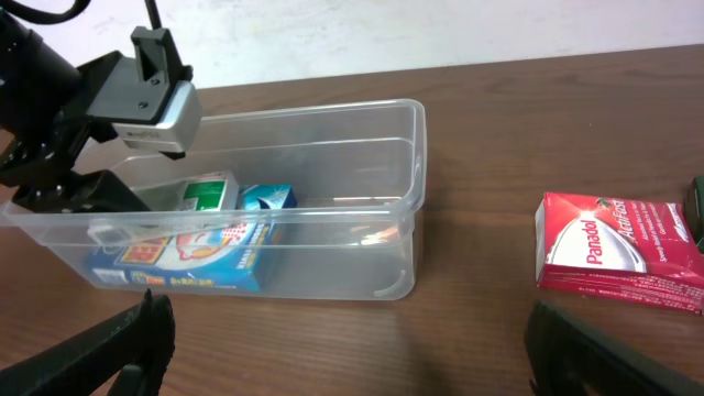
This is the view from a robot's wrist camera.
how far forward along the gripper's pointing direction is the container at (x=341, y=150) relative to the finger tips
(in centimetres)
Still 23.2 centimetres.
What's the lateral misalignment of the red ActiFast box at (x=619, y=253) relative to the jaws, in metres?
Roughly 0.165 metres right for the red ActiFast box at (x=619, y=253).
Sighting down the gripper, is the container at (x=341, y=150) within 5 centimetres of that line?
Yes.
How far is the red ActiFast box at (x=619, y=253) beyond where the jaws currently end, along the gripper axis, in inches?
4.4 inches or so.
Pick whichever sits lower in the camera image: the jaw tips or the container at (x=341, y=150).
In the camera image, the jaw tips appear lower than the container at (x=341, y=150).
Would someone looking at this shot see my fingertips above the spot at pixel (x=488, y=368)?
Yes.
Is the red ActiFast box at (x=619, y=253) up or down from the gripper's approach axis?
In the gripper frame, the vertical direction toward the red ActiFast box at (x=619, y=253) is down.
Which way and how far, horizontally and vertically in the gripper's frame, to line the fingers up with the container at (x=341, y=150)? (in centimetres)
To center the container at (x=341, y=150) on the tool axis, the gripper moves 0.8 centimetres left and 2.2 centimetres down.
